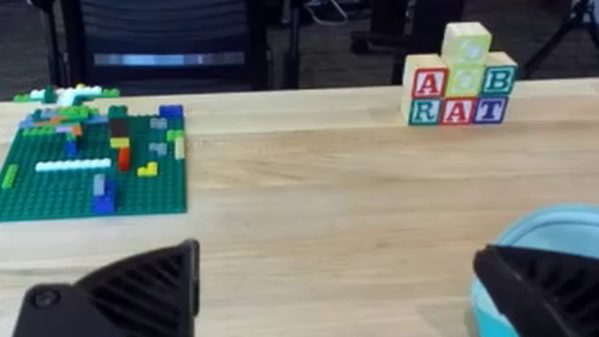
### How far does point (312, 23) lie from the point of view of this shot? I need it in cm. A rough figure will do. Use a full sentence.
Measured from the camera, point (312, 23) is 356 centimetres away.

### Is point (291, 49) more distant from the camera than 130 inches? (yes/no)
no

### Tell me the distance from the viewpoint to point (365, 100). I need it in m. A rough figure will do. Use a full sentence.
Looking through the camera, point (365, 100) is about 0.66 metres away.

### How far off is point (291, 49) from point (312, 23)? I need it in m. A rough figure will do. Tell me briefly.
Straight-line distance, point (312, 23) to point (291, 49): 1.99 metres.

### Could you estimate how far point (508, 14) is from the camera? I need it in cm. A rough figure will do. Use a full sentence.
Point (508, 14) lies at roughly 340 centimetres from the camera.

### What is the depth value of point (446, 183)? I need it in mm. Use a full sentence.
Point (446, 183) is at a depth of 541 millimetres.

